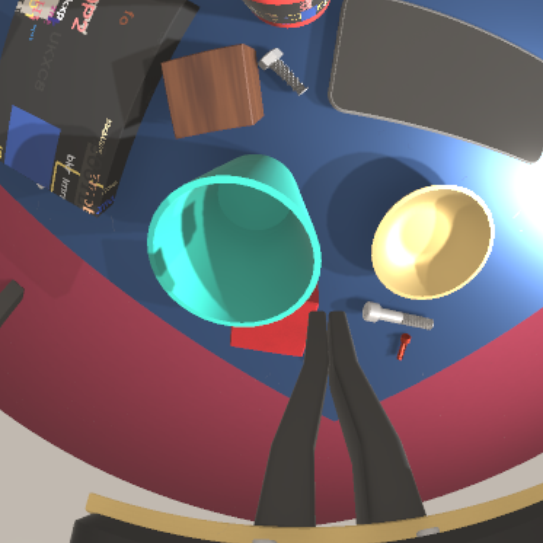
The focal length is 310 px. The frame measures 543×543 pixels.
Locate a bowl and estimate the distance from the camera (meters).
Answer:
[433,242], 0.202 meters

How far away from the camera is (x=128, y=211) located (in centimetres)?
21.5

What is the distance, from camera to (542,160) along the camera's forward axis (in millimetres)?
155

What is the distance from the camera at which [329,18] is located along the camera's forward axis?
132 mm

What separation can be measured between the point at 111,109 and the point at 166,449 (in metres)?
2.696

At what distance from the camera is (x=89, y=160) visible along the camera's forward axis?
16.8 cm

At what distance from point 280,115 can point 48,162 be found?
158 mm

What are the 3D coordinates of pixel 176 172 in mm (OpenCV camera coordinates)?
(-64, -65, 195)

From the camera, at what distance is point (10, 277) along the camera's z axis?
4.084 ft

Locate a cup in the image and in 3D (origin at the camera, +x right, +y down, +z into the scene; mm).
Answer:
[236, 243], at (-22, -18, 198)

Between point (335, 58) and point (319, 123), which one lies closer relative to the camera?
point (335, 58)

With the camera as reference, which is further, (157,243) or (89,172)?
(89,172)

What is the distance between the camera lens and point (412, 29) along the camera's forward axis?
12.2 centimetres

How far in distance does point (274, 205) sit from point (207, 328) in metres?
0.136

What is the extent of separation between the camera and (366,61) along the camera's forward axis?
0.138m

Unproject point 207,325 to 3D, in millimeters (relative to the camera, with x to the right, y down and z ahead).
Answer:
(-58, 48, 275)

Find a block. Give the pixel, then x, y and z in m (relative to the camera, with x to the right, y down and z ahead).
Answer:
(213, 90), at (-0.029, -0.084, 0.128)

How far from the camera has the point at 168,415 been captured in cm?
181.3

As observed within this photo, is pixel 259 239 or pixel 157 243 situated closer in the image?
pixel 157 243

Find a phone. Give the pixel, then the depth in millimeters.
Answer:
[441, 76], 135 millimeters

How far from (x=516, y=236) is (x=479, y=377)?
163.0cm

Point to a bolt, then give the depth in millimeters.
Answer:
[281, 70], 146 millimeters
